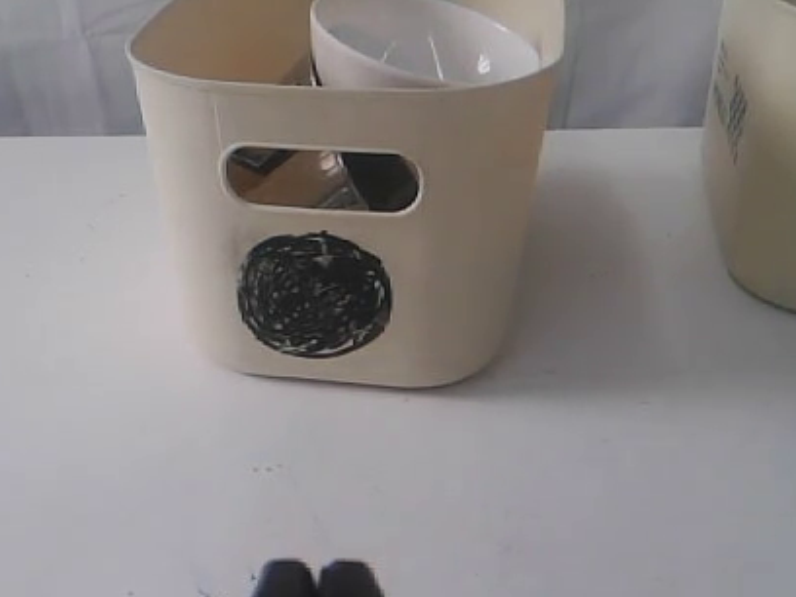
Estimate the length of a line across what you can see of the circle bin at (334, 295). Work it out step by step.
True size ≈ 15.4 cm
Edge pixels: (155, 167), (535, 167)
Size in pixels = 535 - 155 = 380 px
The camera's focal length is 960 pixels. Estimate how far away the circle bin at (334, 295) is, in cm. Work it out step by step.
Depth = focal length * true size / size in pixels = 960 * 15.4 / 380 = 38.9 cm
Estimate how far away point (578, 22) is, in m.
0.718
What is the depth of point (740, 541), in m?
0.358
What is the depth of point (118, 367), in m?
0.460
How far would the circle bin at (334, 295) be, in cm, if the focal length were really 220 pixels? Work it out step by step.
Depth = focal length * true size / size in pixels = 220 * 15.4 / 380 = 8.9 cm
